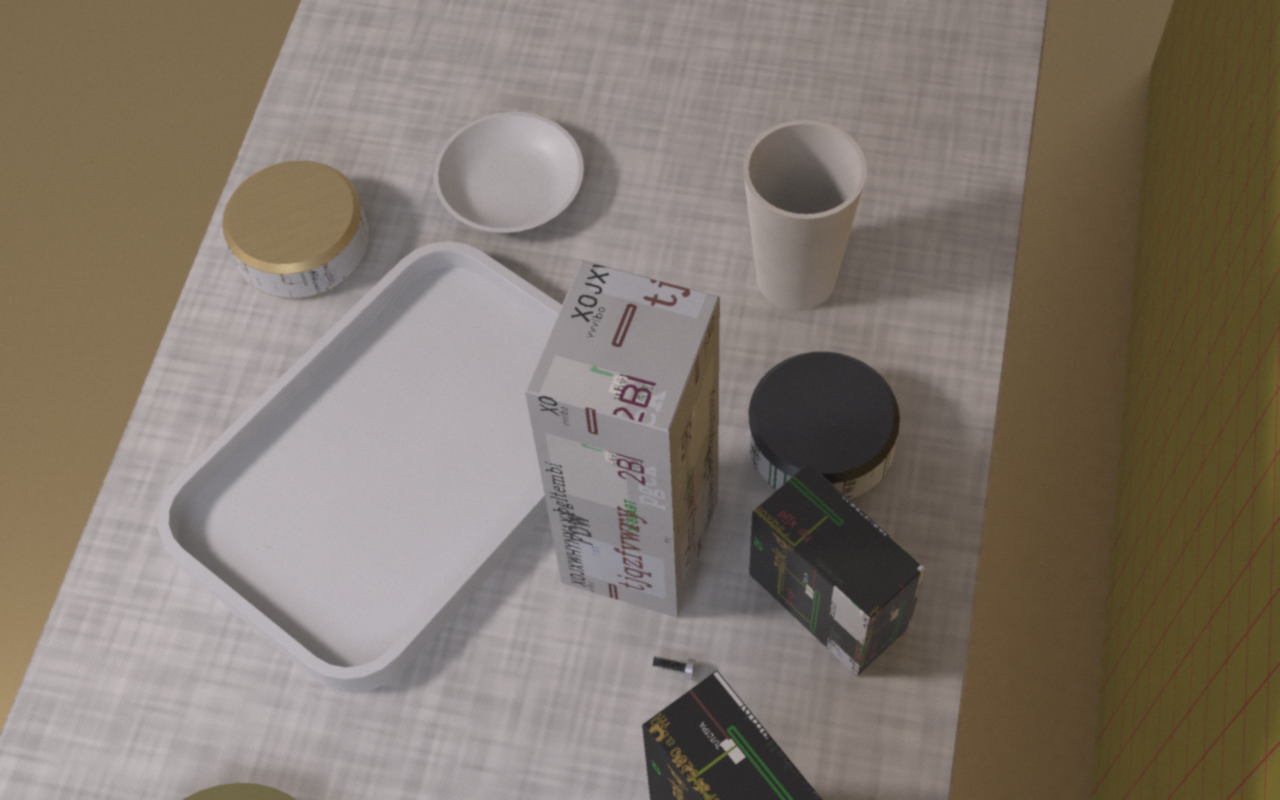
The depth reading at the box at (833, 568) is 84.5 centimeters.
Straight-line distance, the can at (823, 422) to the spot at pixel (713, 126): 24.8 centimeters.
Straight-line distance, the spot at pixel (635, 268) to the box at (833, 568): 27.2 centimeters.
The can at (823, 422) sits 93.8 centimeters from the camera.
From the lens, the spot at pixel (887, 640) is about 89.4 centimeters away.
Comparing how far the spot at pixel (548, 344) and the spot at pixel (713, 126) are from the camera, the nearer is the spot at pixel (548, 344).
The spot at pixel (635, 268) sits 103.6 centimeters from the camera.
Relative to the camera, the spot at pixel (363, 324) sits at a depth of 101.3 centimeters.
